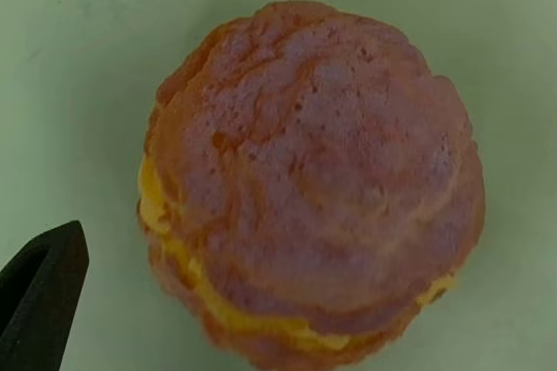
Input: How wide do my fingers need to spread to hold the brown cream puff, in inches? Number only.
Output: 2.6
